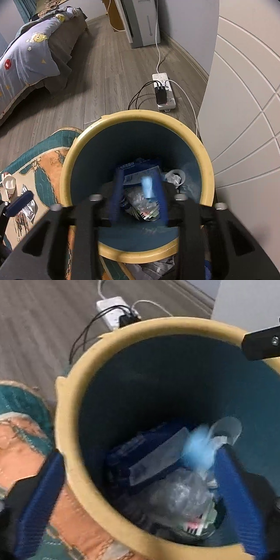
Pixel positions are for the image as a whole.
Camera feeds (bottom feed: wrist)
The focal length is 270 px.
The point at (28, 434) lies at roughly 9 in from the camera.
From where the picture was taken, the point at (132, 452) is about 15 in away.
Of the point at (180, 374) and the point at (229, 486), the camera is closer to the point at (229, 486).
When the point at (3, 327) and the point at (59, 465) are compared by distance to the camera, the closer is the point at (59, 465).
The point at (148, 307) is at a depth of 29 in.
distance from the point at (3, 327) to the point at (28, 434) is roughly 23 in
